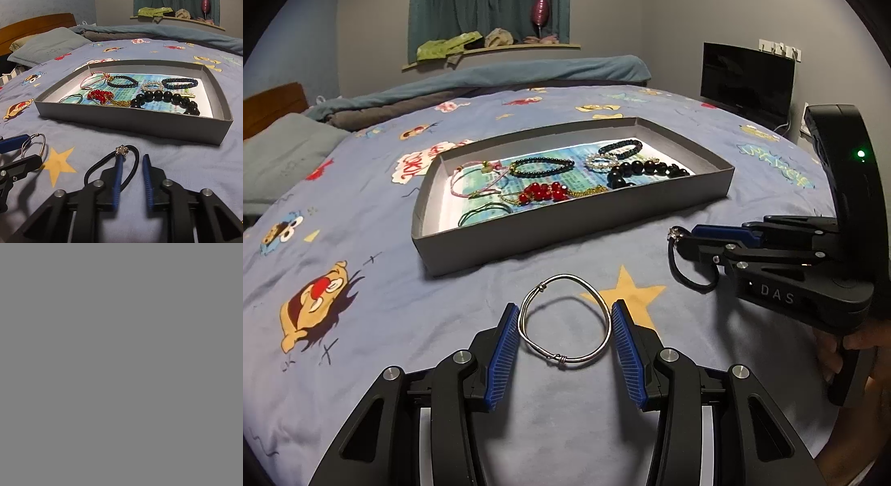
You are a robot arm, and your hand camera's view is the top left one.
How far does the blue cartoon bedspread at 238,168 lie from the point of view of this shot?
7.8 cm
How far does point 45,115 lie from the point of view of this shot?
20.1 cm
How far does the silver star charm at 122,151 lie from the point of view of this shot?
12.0 cm
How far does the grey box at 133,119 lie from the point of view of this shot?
13.0 cm
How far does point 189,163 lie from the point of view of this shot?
9.9 cm
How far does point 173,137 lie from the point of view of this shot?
12.4 cm
